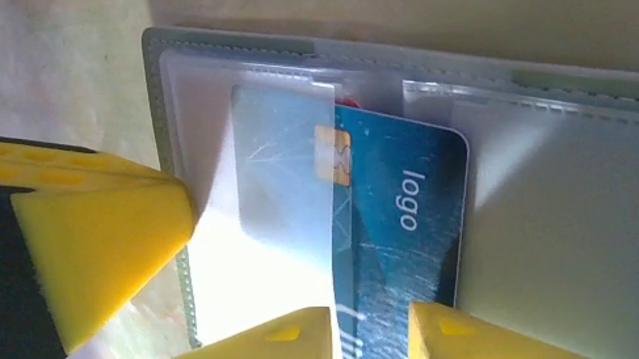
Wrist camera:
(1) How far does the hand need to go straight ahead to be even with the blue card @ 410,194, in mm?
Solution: About 8 mm
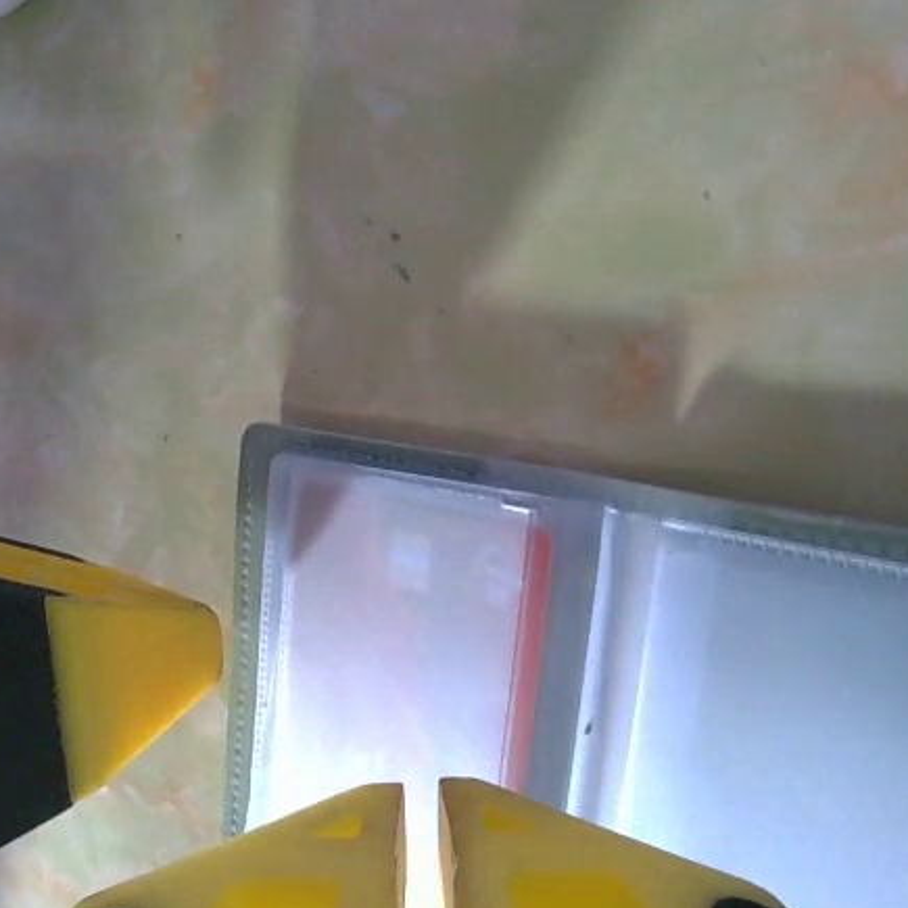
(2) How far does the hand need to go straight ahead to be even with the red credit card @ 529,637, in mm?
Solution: About 46 mm
